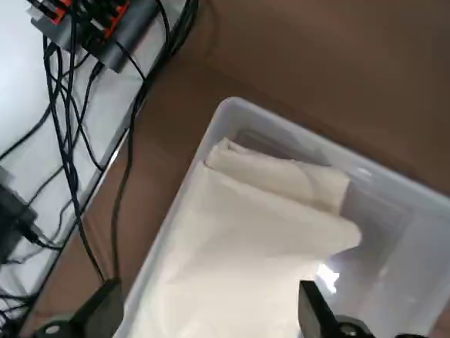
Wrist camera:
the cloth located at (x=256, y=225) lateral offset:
Right 0.031 metres
